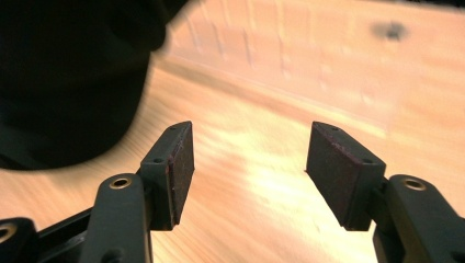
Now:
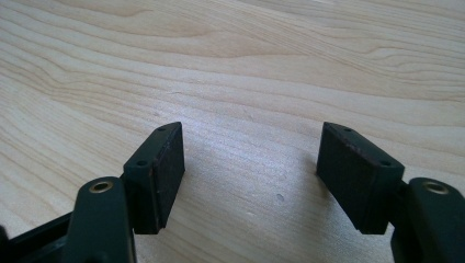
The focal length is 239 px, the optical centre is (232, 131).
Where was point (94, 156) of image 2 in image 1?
[215, 240]
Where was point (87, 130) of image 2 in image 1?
[209, 220]
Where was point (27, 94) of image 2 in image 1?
hidden
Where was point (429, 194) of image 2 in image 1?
on the gripper
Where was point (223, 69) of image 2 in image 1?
[298, 185]
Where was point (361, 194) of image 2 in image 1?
on the gripper
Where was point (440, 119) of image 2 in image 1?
out of view
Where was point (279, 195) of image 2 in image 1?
out of view
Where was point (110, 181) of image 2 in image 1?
on the gripper
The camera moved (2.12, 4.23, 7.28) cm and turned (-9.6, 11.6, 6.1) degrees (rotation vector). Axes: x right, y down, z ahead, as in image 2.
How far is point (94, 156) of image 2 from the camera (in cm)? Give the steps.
In image 1: (215, 240)
Lens distortion: small
Corrected for the turn = (215, 240) rotated by (9.6, -11.6, -6.1) degrees = (177, 201)
Disparity in x = 177 - 94 = 83 px
Pixels from centre = 177 - 232 = -55 px
Depth = (focal length · move right - pixels from centre · move ahead) / disparity = (239 · 2.12 - (-55) · 7.28) / 83 = (506.68 - (-400.4)) / 83 = 907.08 / 83 = 10.9 cm
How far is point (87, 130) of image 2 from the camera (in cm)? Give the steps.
In image 1: (209, 220)
Lens distortion: small
Corrected for the turn = (209, 220) rotated by (9.6, -11.6, -6.1) degrees = (168, 183)
Disparity in x = 168 - 87 = 81 px
Pixels from centre = 168 - 232 = -64 px
Depth = (focal length · move right - pixels from centre · move ahead) / disparity = (239 · 2.12 - (-64) · 7.28) / 81 = (506.68 - (-465.92)) / 81 = 972.6 / 81 = 12.0 cm
